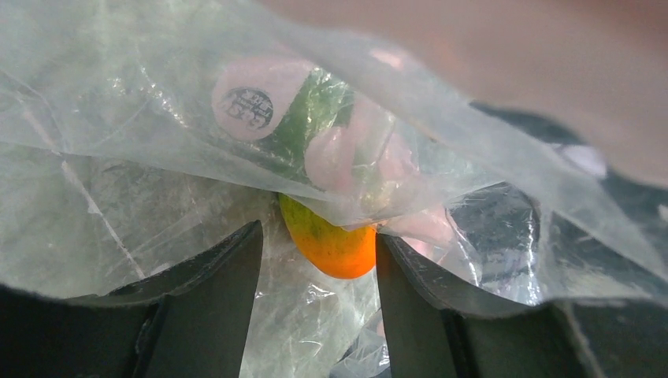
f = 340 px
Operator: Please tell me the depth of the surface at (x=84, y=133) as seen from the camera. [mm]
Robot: approx. 133 mm
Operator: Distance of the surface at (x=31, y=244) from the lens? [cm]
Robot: approx. 12.3 cm
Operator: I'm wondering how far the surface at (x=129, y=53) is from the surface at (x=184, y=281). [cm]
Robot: approx. 11.4 cm
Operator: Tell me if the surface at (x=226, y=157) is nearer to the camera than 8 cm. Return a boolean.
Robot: false
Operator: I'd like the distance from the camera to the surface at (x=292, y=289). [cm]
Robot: approx. 20.9 cm
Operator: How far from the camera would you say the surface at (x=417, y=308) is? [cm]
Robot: approx. 7.5 cm
